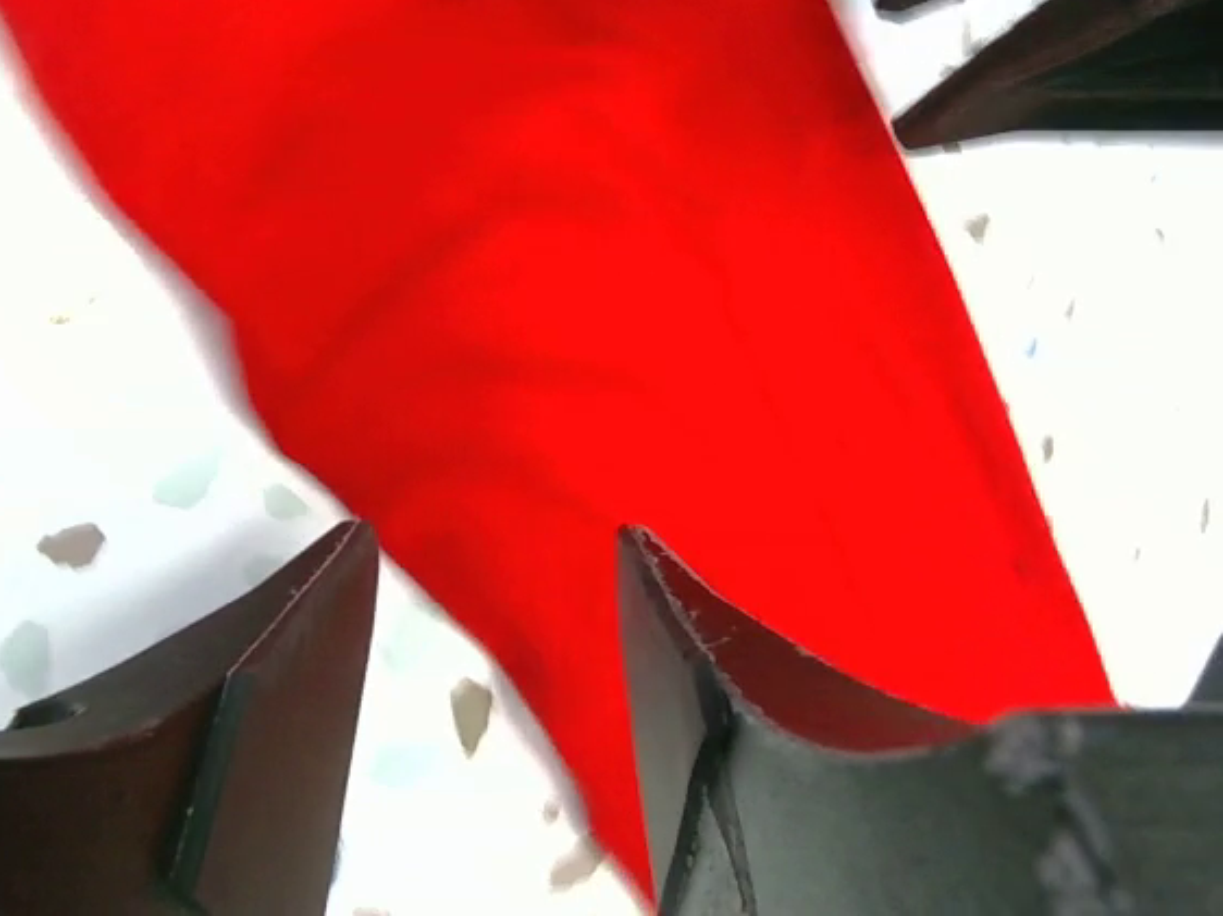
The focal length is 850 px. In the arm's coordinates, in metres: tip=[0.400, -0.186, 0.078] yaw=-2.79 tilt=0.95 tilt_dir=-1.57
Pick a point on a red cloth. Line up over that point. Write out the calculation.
Red cloth: pixel (519, 159)
Going straight down, the gripper lands at: (394, 508)
Offset right in the picture ≈ 0.030 m
Offset up in the picture ≈ 0.087 m
Picture right, in the arm's axes = (cos(yaw), sin(yaw)) = (cos(-2.79), sin(-2.79)) = (-0.939, -0.344)
Picture up, in the arm's axes = (-sin(yaw), cos(yaw)) = (0.344, -0.939)
Move = offset right · picture right + offset up · picture up = 0.030 · (-0.939, -0.344) + 0.087 · (0.344, -0.939) = (0.002, -0.092) m
Target = tip + move = (0.400, -0.186) + (0.002, -0.092) = (0.402, -0.278) m
Distance to move = √(0.002² + (-0.092)²) = 0.092 m
Lined up before the move (within 0.02 m)? 0.092 ≥ 0.02, so no
